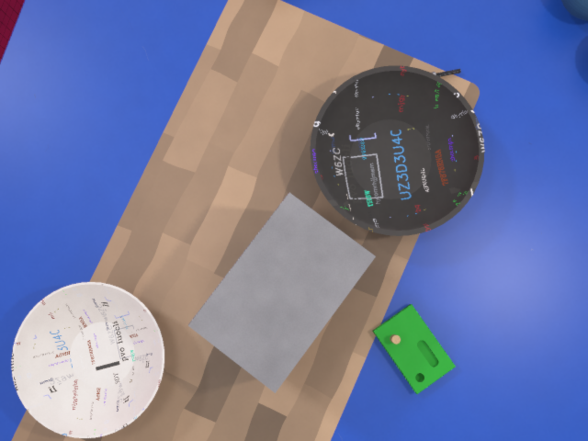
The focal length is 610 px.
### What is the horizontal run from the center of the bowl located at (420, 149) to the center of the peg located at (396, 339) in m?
0.147

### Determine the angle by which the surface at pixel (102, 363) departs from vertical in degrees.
90

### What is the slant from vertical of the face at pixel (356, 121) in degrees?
50

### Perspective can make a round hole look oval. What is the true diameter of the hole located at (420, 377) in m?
0.007

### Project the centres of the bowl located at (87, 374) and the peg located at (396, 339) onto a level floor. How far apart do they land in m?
0.235

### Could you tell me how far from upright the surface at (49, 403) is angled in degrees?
40

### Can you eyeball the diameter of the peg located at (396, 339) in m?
0.007

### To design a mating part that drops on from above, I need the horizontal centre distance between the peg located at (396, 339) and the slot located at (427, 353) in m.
0.029

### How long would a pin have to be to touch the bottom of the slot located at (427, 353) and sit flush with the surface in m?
0.004

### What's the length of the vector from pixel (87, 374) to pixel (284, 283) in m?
0.198

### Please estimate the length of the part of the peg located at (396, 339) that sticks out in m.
0.010

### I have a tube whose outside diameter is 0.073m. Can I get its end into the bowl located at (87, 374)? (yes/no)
Yes

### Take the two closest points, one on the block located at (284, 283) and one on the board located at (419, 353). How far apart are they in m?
0.040

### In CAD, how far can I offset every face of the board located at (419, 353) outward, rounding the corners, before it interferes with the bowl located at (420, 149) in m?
0.062

